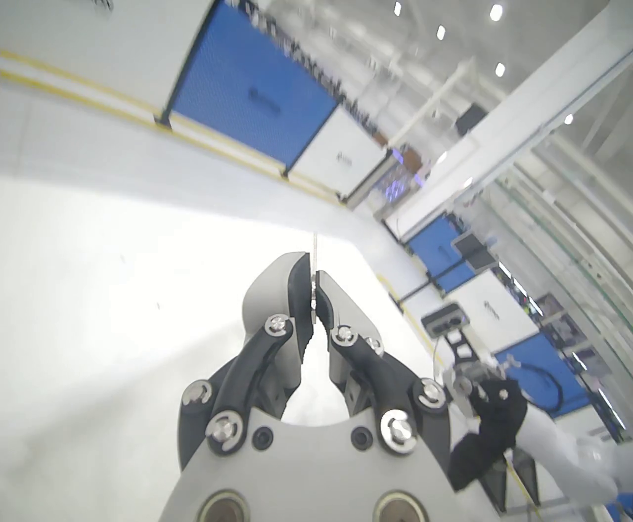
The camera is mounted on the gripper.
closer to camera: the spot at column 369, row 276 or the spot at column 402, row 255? the spot at column 369, row 276
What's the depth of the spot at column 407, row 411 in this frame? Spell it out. six centimetres
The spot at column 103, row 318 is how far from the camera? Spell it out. twenty-four centimetres
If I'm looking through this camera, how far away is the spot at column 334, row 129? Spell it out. two hundred sixty-three centimetres
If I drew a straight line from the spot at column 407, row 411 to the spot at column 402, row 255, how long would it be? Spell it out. four hundred thirty-nine centimetres
